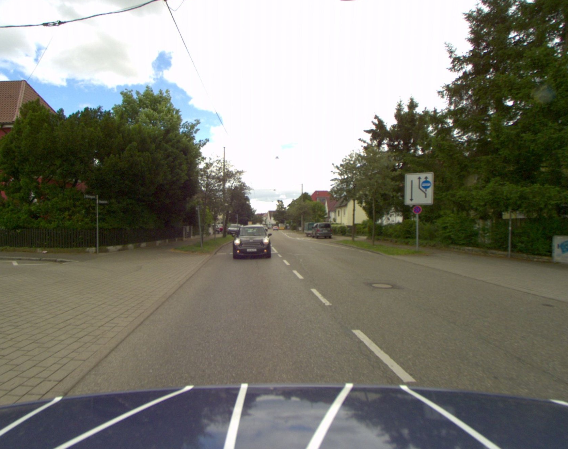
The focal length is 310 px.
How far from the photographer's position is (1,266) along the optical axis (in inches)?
403

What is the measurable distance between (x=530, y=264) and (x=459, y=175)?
5354 mm

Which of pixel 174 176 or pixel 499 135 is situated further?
pixel 174 176

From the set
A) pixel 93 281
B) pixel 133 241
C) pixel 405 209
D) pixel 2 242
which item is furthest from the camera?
pixel 405 209

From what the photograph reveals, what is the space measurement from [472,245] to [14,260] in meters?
21.1

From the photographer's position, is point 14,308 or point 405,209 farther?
point 405,209

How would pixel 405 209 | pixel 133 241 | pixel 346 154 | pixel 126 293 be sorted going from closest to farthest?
1. pixel 126 293
2. pixel 133 241
3. pixel 346 154
4. pixel 405 209

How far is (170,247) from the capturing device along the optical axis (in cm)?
1879

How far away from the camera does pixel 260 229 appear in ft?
54.8

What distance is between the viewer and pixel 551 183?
1464 centimetres

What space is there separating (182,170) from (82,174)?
5361mm

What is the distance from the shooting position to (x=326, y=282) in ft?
28.2

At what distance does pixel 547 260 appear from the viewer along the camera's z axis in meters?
14.6

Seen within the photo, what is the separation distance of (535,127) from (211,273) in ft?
51.6

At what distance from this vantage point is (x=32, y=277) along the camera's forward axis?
842 cm

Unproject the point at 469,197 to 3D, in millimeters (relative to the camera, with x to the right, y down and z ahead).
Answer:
(8556, -1278, 16037)

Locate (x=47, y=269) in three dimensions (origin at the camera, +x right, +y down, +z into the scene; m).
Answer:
(-8.33, 1.59, 9.82)

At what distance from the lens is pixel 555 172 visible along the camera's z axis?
14.2 metres

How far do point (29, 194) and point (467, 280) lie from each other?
55.6 ft

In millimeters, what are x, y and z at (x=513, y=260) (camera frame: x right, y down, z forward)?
(9641, 1545, 14746)

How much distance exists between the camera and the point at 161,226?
66.1 feet

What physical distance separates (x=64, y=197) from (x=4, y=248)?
3.38m

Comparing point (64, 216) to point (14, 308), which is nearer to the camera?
point (14, 308)
